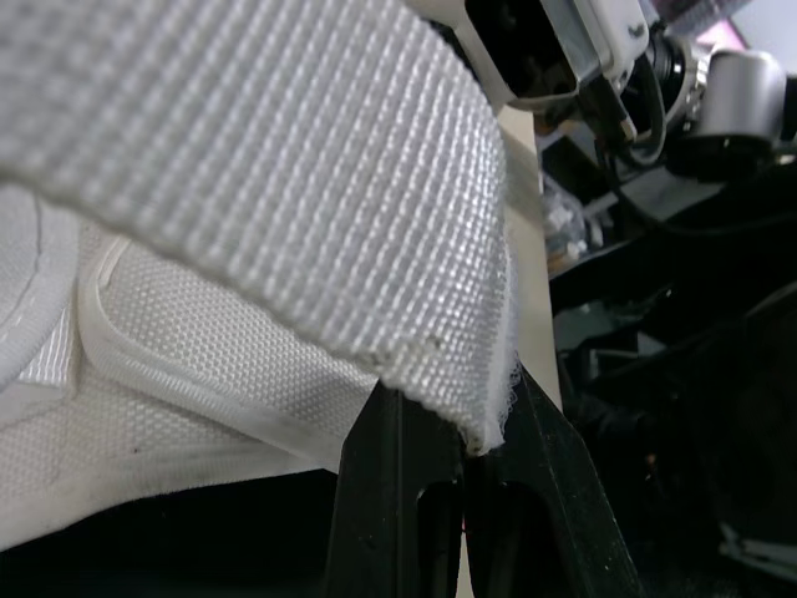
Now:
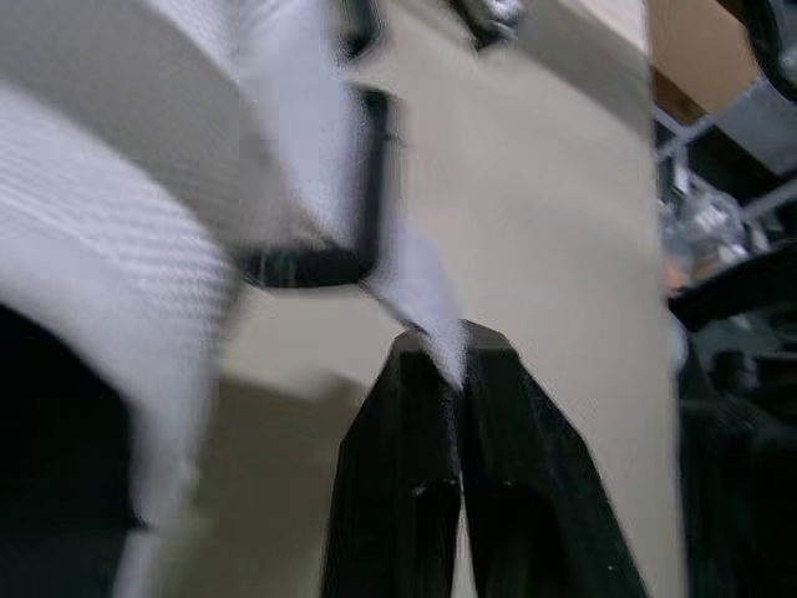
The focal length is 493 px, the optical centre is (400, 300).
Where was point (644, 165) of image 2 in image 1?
[537, 247]
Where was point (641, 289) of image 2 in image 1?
[540, 344]
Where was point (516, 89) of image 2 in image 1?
hidden
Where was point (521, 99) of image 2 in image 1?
hidden
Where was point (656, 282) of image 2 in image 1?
[548, 336]
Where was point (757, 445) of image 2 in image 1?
[602, 430]
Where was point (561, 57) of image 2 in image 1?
hidden
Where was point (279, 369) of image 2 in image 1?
hidden
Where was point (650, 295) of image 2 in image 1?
[545, 347]
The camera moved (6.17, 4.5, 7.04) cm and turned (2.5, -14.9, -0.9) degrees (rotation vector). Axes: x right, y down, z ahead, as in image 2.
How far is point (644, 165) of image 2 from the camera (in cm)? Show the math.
In image 1: (537, 247)
Lens distortion: small
With the camera's turn undone = (537, 247) rotated by (-2.5, 14.9, 0.9) degrees = (689, 267)
Parallax in y = 267 − 165 = 102 px
Pixels from centre = 267 − 300 = -33 px
Depth = (focal length × move down − pixels from centre × move ahead) ÷ parallax = (493 × 4.5 − (-33) × 7.04) ÷ 102 = (2218.5 − (-232.32)) ÷ 102 = 2450.82 ÷ 102 = 24.0 cm
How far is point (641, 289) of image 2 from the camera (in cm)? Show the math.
In image 1: (540, 344)
Lens distortion: small
With the camera's turn undone = (540, 344) rotated by (-2.5, 14.9, 0.9) degrees = (694, 376)
Parallax in y = 376 − 289 = 87 px
Pixels from centre = 376 − 300 = 76 px
Depth = (focal length × move down − pixels from centre × move ahead) ÷ parallax = (493 × 4.5 − 76 × 7.04) ÷ 87 = (2218.5 − 535.04) ÷ 87 = 1683.46 ÷ 87 = 19.4 cm
